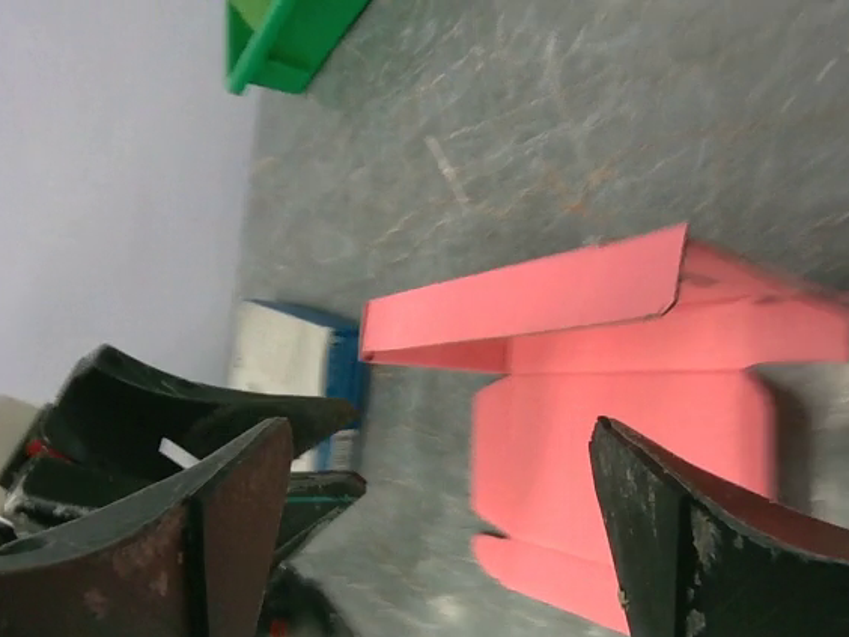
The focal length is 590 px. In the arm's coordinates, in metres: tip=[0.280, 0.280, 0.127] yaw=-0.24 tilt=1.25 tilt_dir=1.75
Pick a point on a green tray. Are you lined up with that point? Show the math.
Green tray: at (280, 38)
Where the gripper would land if lowered vertically: (669, 440)
Offset right in the picture ≈ -0.265 m
Offset up in the picture ≈ 0.310 m
Picture right, in the arm's axes = (cos(yaw), sin(yaw)) = (cos(-0.24), sin(-0.24)) = (0.971, -0.238)
Picture up, in the arm's axes = (-sin(yaw), cos(yaw)) = (0.238, 0.971)
Move = offset right * picture right + offset up * picture up = -0.265 * (0.971, -0.238) + 0.310 * (0.238, 0.971) = (-0.184, 0.364) m
New position = tip + move = (0.280, 0.280) + (-0.184, 0.364) = (0.096, 0.644) m
Length of the move = sqrt((-0.184)^2 + 0.364^2) = 0.408 m
Lined up (within 0.02 m)? 0.408 >= 0.02, so no
